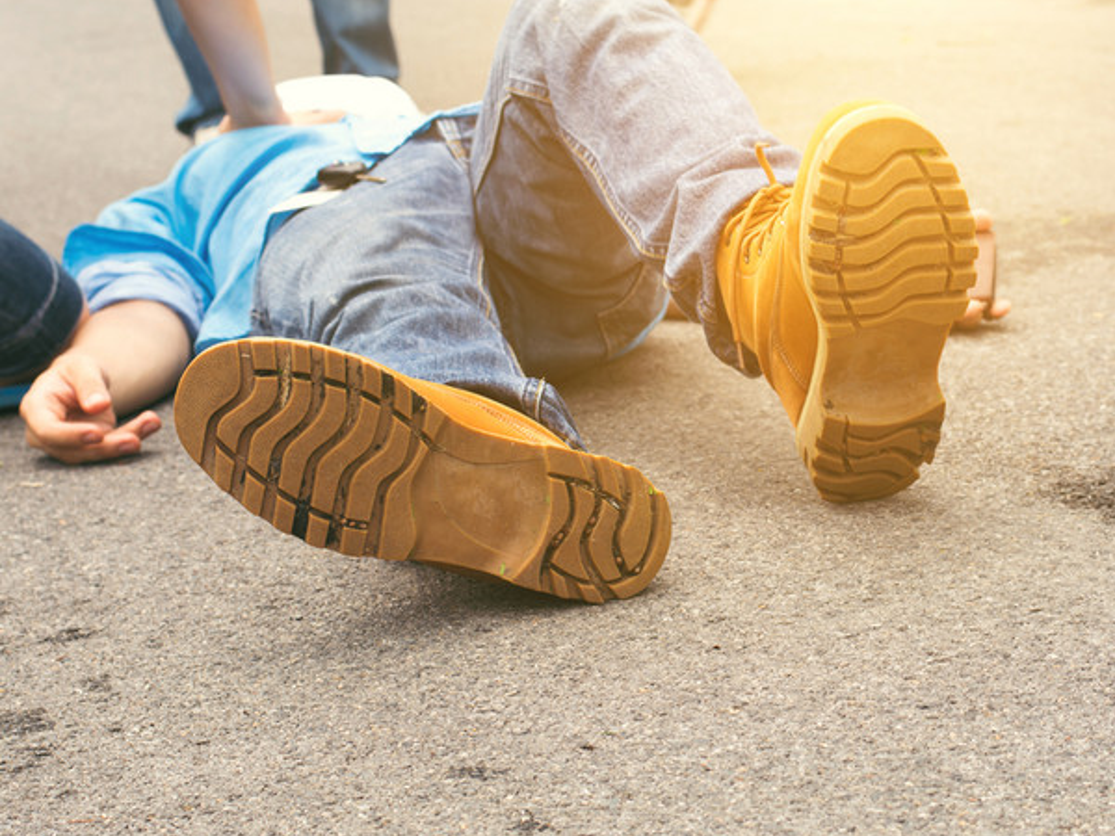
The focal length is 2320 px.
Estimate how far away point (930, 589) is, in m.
1.508
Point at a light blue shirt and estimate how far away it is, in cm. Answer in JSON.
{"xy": [216, 220], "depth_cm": 200.7}
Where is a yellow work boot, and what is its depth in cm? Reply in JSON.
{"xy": [417, 470], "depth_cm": 142.3}
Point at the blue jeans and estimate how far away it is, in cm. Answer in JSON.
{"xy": [536, 205], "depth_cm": 177.5}
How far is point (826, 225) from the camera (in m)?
1.426
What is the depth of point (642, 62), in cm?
162.1
